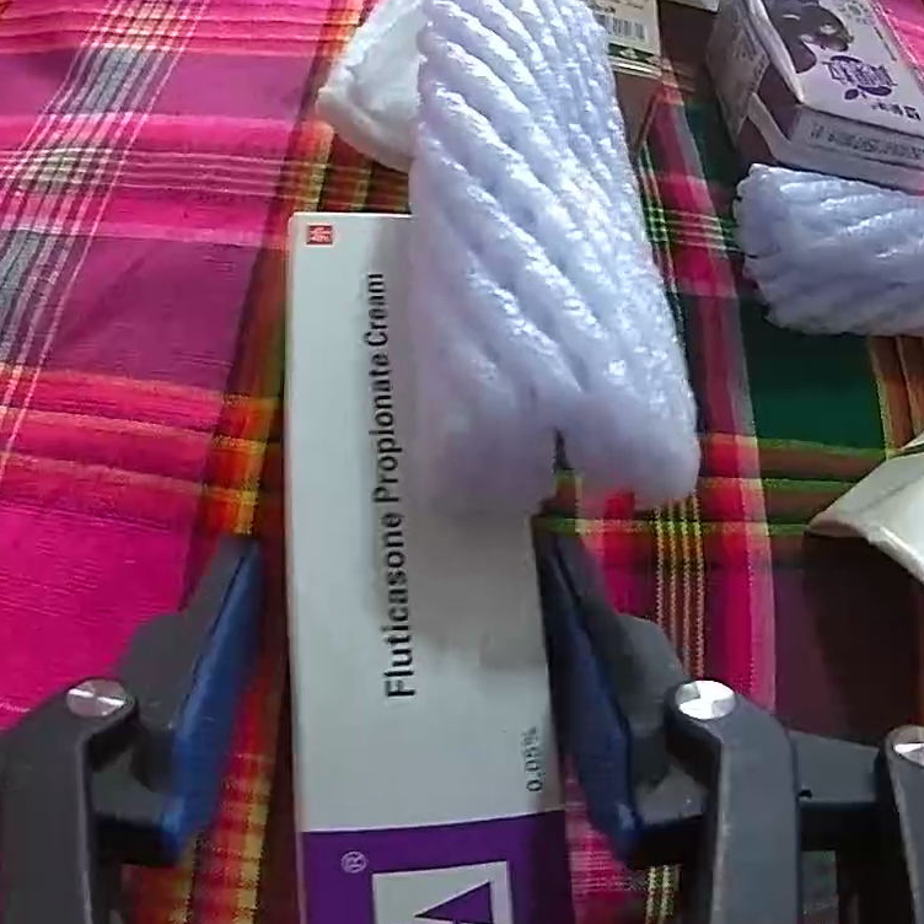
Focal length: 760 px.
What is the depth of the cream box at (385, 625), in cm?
10.2
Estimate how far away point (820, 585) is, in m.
0.125
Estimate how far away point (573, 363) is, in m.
0.090
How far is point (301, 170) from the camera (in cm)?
17.2
